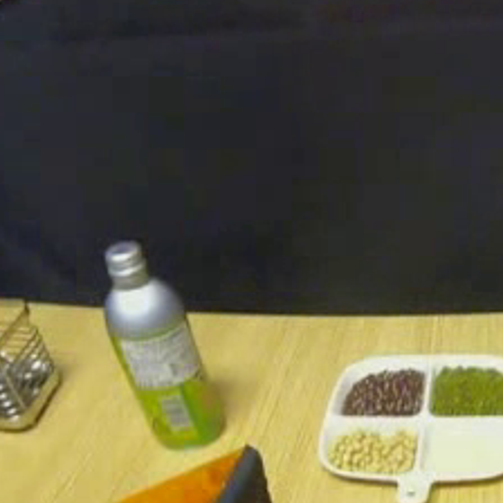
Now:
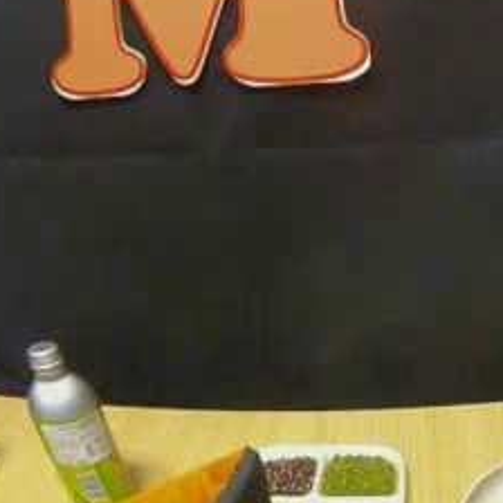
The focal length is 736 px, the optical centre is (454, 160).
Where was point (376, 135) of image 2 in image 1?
[492, 10]
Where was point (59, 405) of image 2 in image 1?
[140, 317]
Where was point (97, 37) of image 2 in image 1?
out of view
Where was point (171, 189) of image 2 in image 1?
[264, 73]
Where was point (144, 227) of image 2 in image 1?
[233, 116]
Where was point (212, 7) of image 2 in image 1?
out of view
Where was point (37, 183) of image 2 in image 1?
[112, 71]
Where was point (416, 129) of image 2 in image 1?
out of view
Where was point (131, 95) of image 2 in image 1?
out of view
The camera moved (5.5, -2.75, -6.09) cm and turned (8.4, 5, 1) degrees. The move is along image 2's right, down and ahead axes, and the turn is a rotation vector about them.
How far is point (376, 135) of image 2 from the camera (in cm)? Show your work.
Match in image 1: (492, 10)
Lens distortion: too large to triangulate
Depth by eye ≈ 72.0 cm
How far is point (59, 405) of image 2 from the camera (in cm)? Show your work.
Match in image 1: (140, 317)
Lens distortion: too large to triangulate
Depth by eye ≈ 48.3 cm
